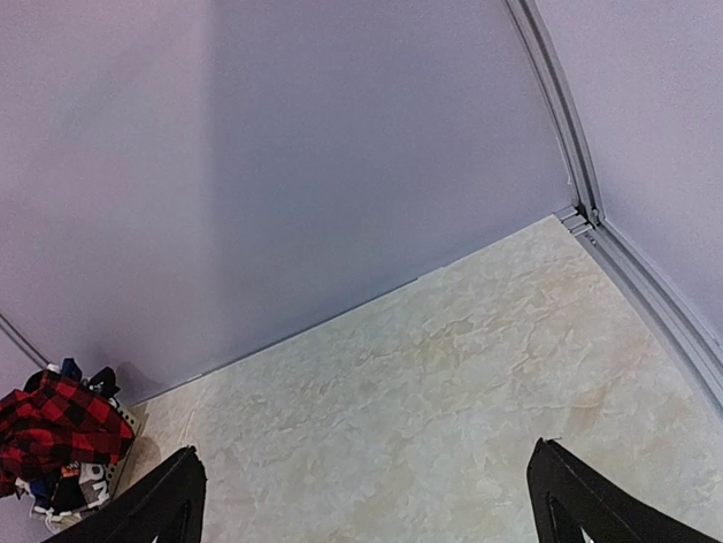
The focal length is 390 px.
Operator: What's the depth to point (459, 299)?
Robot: ~19.8in
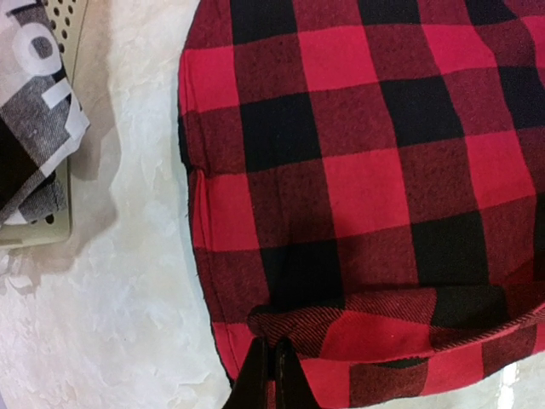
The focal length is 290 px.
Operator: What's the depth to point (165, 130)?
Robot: ~6.6in
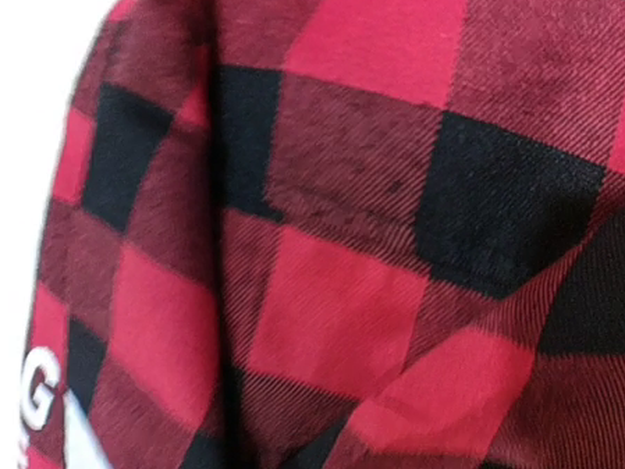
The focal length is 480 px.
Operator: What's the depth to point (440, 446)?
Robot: ~3.8in
